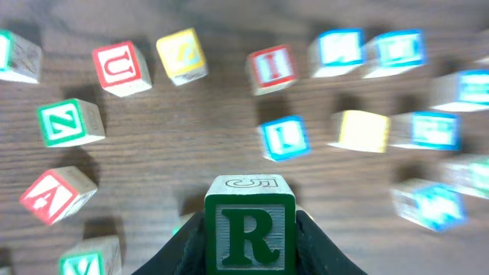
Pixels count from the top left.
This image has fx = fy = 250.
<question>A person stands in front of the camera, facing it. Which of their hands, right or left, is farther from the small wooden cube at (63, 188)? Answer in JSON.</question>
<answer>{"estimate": "left"}</answer>
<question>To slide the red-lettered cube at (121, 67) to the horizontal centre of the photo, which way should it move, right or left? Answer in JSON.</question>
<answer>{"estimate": "right"}</answer>
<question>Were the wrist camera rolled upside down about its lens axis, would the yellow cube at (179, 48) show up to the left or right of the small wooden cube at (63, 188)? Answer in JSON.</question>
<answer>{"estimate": "left"}</answer>
